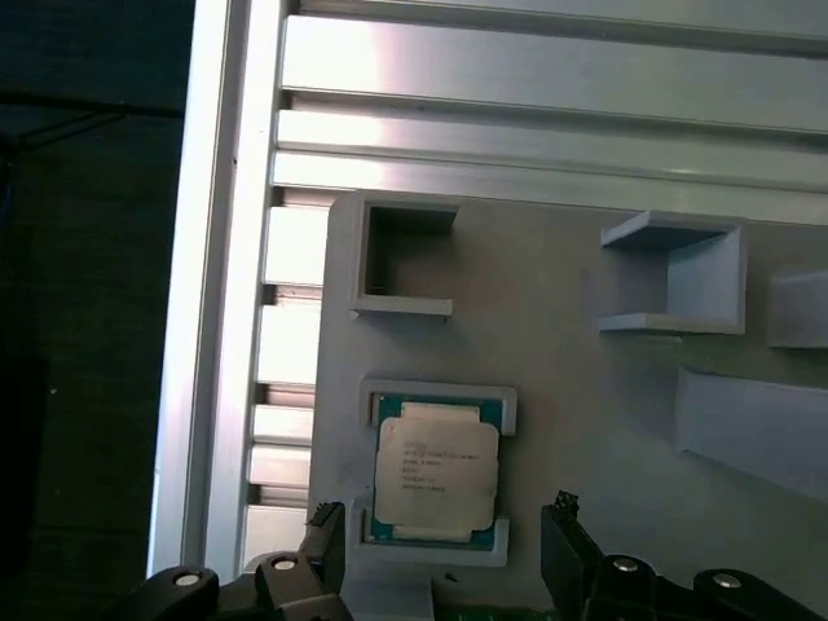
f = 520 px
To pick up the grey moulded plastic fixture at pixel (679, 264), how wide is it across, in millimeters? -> Maybe 48 millimeters.
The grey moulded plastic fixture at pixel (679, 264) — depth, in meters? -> The camera is 0.192 meters from the grey moulded plastic fixture at pixel (679, 264).
